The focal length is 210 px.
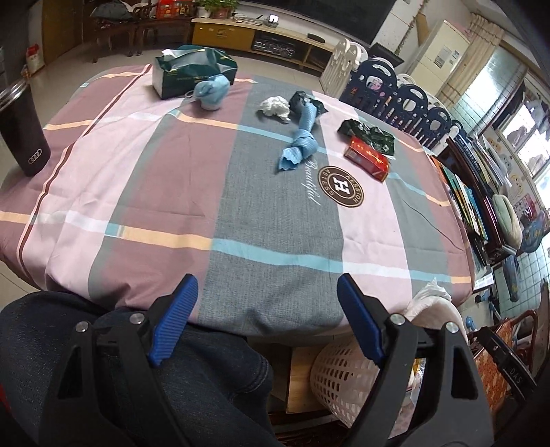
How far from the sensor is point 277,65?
1773 millimetres

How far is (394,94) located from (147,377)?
1848 millimetres

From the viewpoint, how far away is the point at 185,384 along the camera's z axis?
0.10 metres

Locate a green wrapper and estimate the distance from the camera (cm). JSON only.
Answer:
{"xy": [370, 134], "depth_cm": 37.5}

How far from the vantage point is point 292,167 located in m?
0.30

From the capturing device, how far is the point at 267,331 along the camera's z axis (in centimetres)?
18.8

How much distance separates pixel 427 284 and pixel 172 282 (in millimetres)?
333

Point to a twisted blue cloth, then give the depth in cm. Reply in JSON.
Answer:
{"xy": [298, 144], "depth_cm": 28.9}

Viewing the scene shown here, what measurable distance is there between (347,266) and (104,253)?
0.889 feet

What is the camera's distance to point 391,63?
1.71 metres

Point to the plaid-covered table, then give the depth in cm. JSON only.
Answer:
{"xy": [172, 178], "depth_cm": 23.3}

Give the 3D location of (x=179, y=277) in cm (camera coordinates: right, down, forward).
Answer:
(-8.0, 5.2, 18.0)

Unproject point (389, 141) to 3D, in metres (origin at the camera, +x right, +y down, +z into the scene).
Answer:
(0.267, -0.171, 0.377)

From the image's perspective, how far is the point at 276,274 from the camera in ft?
0.69

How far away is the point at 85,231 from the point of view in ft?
0.55

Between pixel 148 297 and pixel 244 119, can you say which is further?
pixel 244 119

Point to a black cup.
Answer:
[22, 134]

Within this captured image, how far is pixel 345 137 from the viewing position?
15.37 inches

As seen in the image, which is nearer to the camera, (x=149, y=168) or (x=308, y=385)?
(x=149, y=168)

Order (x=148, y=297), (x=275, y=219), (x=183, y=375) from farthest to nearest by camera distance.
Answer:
(x=275, y=219), (x=148, y=297), (x=183, y=375)

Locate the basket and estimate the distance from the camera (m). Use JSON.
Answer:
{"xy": [340, 378], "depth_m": 0.247}

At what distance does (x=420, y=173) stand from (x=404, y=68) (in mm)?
2726

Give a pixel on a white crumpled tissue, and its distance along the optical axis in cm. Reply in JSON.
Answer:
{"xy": [275, 107], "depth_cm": 33.5}
